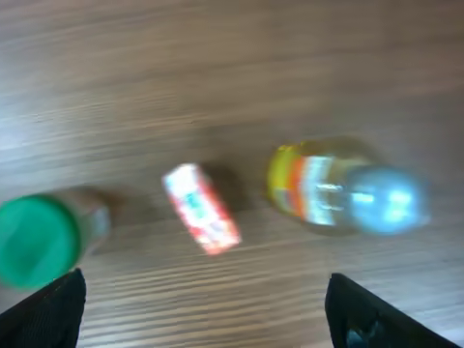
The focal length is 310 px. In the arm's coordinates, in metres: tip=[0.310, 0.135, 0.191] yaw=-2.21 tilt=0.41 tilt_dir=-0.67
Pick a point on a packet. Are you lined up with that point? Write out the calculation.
Packet: at (203, 221)
Spot straight below the gripper: (203, 214)
Error right in the image ~ 0.001 m
Error up in the image ~ -0.006 m
Image right, in the arm's axes = (cos(yaw), sin(yaw)) = (cos(-2.21), sin(-2.21)) = (-0.597, -0.803)
Image up, in the arm's axes = (-sin(yaw), cos(yaw)) = (0.803, -0.597)
Move = error right * image right + error up * image up = 0.001 * (-0.597, -0.803) + (-0.006) * (0.803, -0.597) = (-0.005, 0.003) m
New position = tip + move = (0.310, 0.135) + (-0.005, 0.003) = (0.305, 0.138) m
Length of the move = sqrt((-0.005)**2 + 0.003**2) = 0.006 m
Lined up (within 0.02 m)? 0.006 < 0.02, so yes
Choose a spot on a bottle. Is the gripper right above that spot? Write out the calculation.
Bottle: at (338, 188)
Spot straight below the gripper: (203, 214)
Error right in the image ~ 0.065 m
Error up in the image ~ 0.027 m
Image right, in the arm's axes = (cos(yaw), sin(yaw)) = (cos(-2.21), sin(-2.21)) = (-0.597, -0.803)
Image up, in the arm's axes = (-sin(yaw), cos(yaw)) = (0.803, -0.597)
Move = error right * image right + error up * image up = 0.065 * (-0.597, -0.803) + 0.027 * (0.803, -0.597) = (-0.017, -0.068) m
New position = tip + move = (0.310, 0.135) + (-0.017, -0.068) = (0.293, 0.067) m
Length of the move = sqrt((-0.017)**2 + (-0.068)**2) = 0.070 m
Lined up (within 0.02 m)? 0.070 >= 0.02, so no
